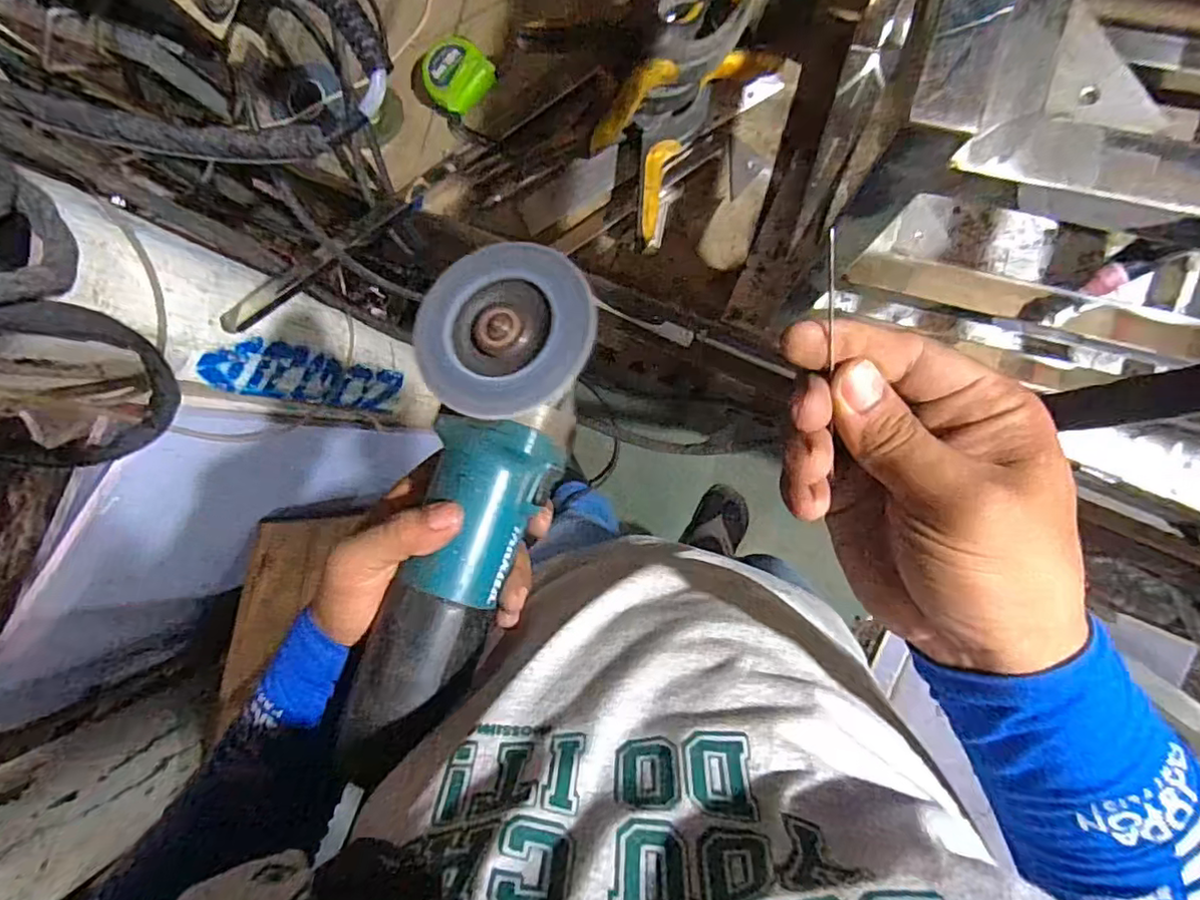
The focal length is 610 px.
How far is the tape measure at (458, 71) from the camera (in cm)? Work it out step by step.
Endpoints: (481, 50), (430, 104)
Physical span ≈ 7.8 cm
Span in pixels = √((481 − 430)² + (104 − 50)²) = 74 px
Distance = focal length × physical span ÷ span in pixels = 610 × 7.8 ÷ 74 = 64.3 cm
